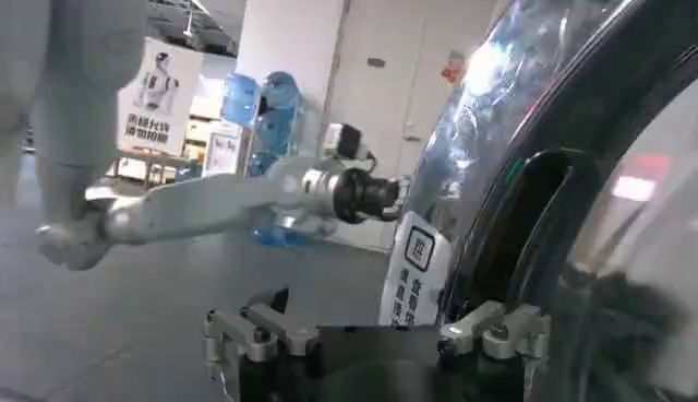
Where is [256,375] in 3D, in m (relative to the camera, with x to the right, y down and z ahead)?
(-0.033, 0.057, 0.122)

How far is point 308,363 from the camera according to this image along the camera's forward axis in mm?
128

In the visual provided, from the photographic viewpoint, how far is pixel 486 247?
0.524 feet

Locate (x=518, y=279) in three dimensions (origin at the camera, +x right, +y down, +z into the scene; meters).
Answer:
(0.073, 0.031, 0.159)

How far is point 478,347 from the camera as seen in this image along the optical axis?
12.9 centimetres

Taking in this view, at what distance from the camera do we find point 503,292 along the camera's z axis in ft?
0.535

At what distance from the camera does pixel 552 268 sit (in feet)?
0.520

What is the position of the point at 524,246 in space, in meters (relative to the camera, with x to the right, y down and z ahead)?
(0.076, 0.017, 0.160)

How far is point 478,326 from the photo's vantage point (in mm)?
133

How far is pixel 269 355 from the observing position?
126 mm

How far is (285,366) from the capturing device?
4.96 inches

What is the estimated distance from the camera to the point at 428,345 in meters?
0.133
